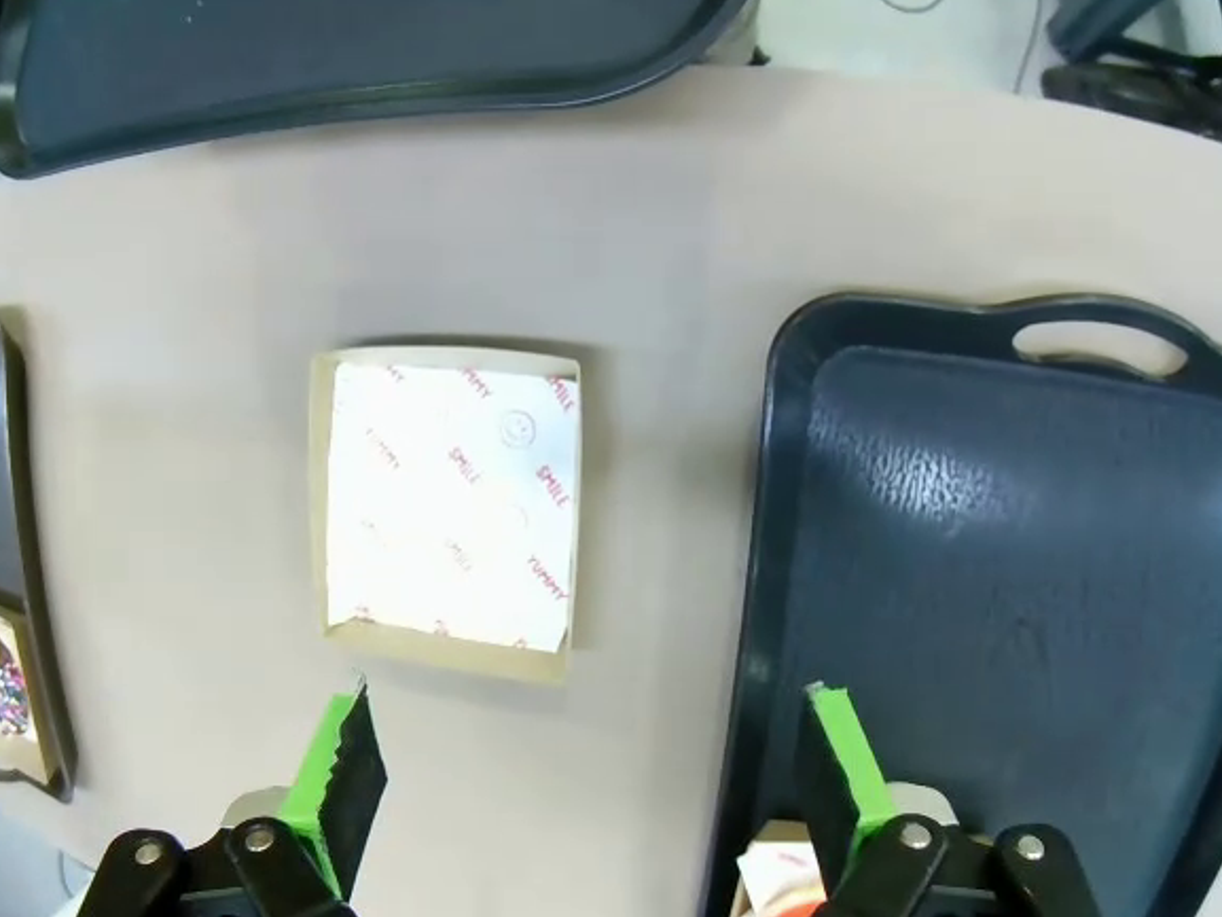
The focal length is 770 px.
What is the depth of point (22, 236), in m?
0.43
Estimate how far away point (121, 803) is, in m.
0.51
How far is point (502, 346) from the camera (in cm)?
34.8
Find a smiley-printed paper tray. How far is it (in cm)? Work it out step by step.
Pixel: (445, 447)
Edge pixels: (445, 348), (445, 666)
Size in the image = 666 - 348 = 318 px
Physical size ≈ 15.5 cm
Distance from the camera = focal length * physical size / size in the image = 770 * 15.5 / 318 = 37.5 cm
